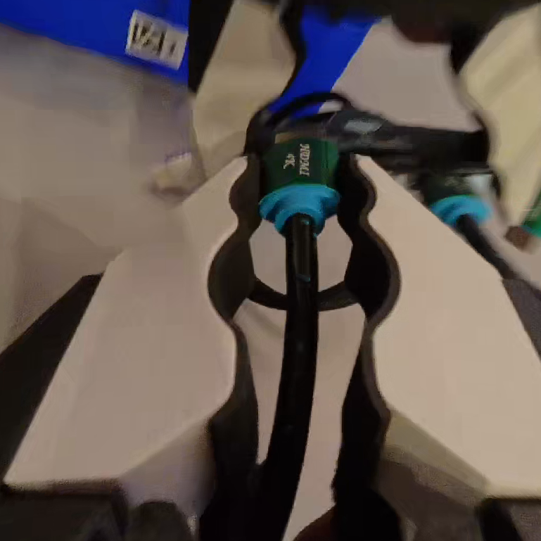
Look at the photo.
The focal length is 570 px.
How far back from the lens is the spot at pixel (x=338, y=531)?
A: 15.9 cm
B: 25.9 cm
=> B
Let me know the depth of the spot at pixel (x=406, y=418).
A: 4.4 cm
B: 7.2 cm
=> B
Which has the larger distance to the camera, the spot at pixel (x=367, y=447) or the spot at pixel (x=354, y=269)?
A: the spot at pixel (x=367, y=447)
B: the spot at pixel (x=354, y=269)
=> B
